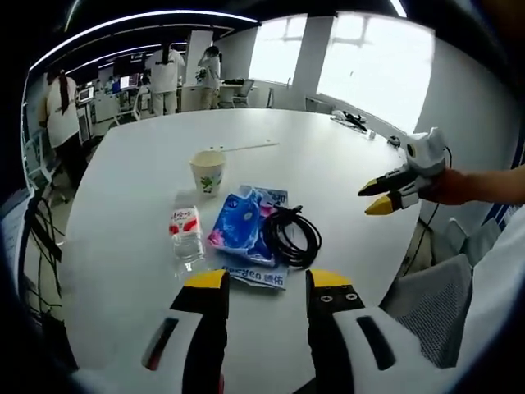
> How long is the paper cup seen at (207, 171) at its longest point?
94 mm or so.
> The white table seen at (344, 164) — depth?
Looks like 614 mm.
